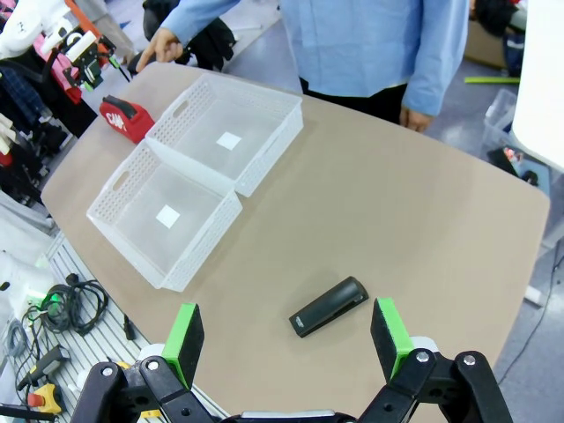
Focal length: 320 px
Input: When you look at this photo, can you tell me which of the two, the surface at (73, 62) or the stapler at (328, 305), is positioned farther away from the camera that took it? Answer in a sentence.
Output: Checking the surface at (73, 62) against the stapler at (328, 305), the farther from the camera turns out to be the surface at (73, 62).
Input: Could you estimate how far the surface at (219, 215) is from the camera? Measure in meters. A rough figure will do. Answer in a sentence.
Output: The camera sees the surface at (219, 215) at a depth of 0.53 m.
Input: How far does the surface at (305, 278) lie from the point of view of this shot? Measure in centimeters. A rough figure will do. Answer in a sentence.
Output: From the lens, the surface at (305, 278) is about 50 cm away.
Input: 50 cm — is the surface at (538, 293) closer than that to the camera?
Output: nope
